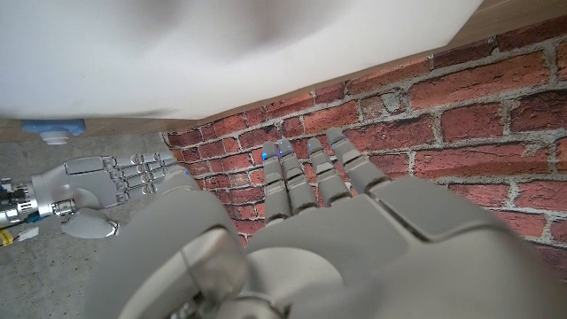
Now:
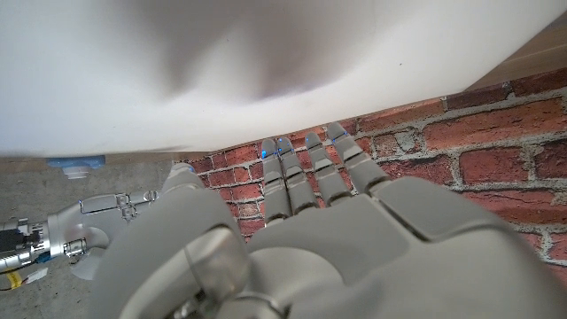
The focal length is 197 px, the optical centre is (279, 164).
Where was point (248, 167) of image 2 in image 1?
[237, 136]
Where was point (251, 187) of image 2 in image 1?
[241, 157]
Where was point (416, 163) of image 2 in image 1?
[401, 124]
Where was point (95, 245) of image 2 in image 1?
[84, 206]
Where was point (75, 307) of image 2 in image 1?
[74, 273]
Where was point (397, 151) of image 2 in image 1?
[382, 113]
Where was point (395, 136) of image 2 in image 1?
[381, 98]
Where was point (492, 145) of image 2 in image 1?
[472, 102]
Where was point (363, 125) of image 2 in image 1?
[351, 88]
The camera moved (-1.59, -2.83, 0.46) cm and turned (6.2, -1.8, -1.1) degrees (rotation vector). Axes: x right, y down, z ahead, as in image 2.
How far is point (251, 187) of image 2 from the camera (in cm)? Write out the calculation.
Same point in image 1: (241, 157)
Lens distortion: small
Corrected for the turn = (241, 157) rotated by (-6.2, 1.8, 1.1) degrees = (247, 178)
Shift in y = 178 - 187 = -9 px, too small to triangulate
Estimated depth ≈ 82.2 cm
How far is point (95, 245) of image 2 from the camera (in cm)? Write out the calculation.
Same point in image 1: (84, 206)
Lens distortion: small, but non-square pixels can throw off triangulation
Estimated depth ≈ 33.3 cm
